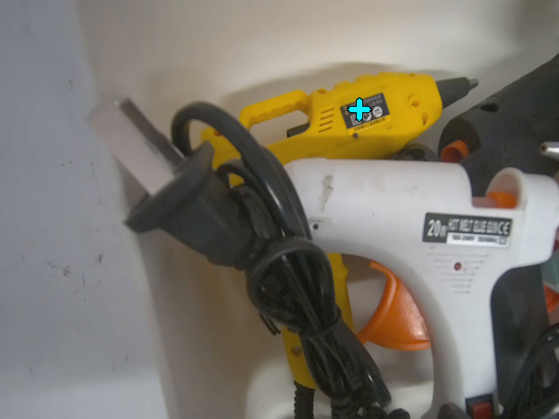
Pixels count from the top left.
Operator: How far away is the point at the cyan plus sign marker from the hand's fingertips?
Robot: I estimate 4 in.
